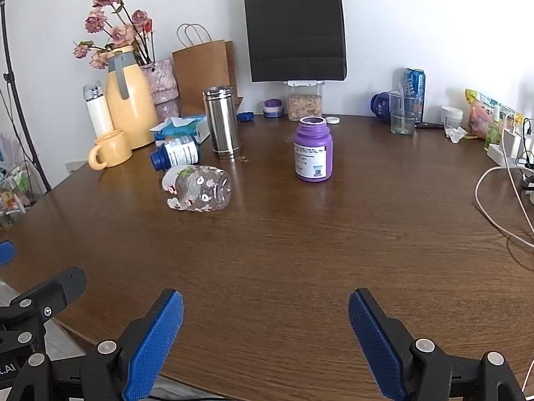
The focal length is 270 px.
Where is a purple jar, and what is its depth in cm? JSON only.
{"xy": [313, 142], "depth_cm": 40.0}
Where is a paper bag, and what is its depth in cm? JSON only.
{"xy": [205, 65], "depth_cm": 71.7}
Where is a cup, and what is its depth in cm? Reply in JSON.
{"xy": [112, 149], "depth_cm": 59.2}
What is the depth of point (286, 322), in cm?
23.9
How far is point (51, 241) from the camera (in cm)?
37.7
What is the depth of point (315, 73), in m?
0.610
